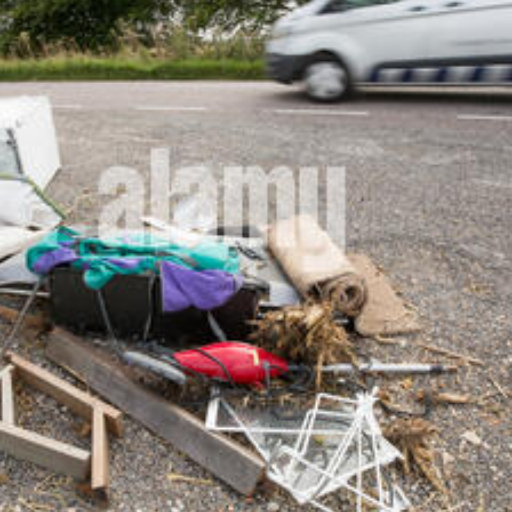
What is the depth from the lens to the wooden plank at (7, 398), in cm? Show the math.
Edges: (7, 366), (8, 423)
Actual size parallel to the image plane ~ 28.1 cm
Apparent size = sqrt((8 - 7)**2 + (423 - 366)**2) = 57 px
Focal length ~ 500 px
Depth = focal length * actual size / apparent size = 500 * 28.1 / 57 = 246.5 cm
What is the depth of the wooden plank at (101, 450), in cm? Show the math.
Edges: (99, 406), (99, 493)
Actual size parallel to the image plane ~ 36.7 cm
Apparent size = 493 - 406 = 87 px
Depth = focal length * actual size / apparent size = 500 * 36.7 / 87 = 210.9 cm
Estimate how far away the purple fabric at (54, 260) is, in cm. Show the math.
Edges: (32, 270), (75, 251)
Actual size parallel to the image plane ~ 27.6 cm
Apparent size = sqrt((75 - 32)**2 + (270 - 251)**2) = 47 px
Depth = focal length * actual size / apparent size = 500 * 27.6 / 47 = 293.6 cm
